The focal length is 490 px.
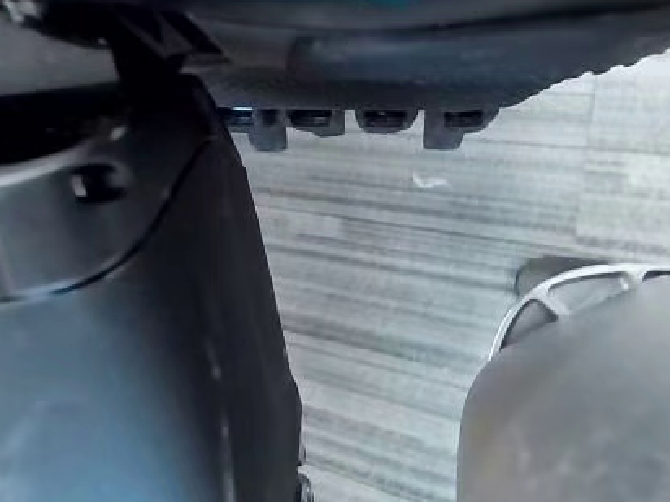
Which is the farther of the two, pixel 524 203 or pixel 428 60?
pixel 524 203

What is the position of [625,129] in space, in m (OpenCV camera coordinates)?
(0.316, -0.134, 0.553)

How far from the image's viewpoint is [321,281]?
67.3cm

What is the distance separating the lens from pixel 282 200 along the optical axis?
70.2 centimetres

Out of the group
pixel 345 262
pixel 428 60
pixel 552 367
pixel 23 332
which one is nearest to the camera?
pixel 23 332

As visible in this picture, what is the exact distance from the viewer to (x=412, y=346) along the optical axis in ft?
2.055

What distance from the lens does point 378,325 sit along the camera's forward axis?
64.2cm

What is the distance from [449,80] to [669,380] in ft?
0.381

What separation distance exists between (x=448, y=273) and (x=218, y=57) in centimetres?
57.6

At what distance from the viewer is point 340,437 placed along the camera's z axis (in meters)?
0.651

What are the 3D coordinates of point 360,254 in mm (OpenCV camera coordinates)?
(33, 4, 656)

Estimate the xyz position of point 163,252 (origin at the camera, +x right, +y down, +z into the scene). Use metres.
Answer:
(-0.017, 0.000, 0.048)

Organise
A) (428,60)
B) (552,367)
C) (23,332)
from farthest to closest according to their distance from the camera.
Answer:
(552,367), (428,60), (23,332)

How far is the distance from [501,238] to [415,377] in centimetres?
19.9

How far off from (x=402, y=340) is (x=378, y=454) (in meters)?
0.145

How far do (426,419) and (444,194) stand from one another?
0.277 meters

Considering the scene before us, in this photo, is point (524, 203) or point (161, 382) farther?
point (524, 203)

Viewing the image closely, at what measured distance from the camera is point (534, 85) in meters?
0.085

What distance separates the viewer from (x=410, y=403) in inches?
24.53

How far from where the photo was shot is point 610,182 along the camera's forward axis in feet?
1.822

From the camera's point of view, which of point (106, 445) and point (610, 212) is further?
point (610, 212)

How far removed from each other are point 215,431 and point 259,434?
1.1 centimetres

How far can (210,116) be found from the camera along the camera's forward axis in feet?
0.198
